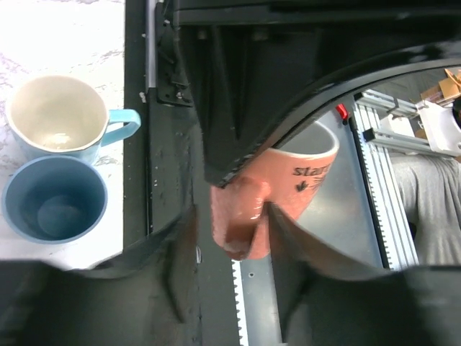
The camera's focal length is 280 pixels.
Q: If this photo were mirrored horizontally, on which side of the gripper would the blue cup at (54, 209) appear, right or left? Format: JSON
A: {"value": "right"}
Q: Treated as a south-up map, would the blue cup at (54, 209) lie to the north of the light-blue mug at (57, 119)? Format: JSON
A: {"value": "yes"}
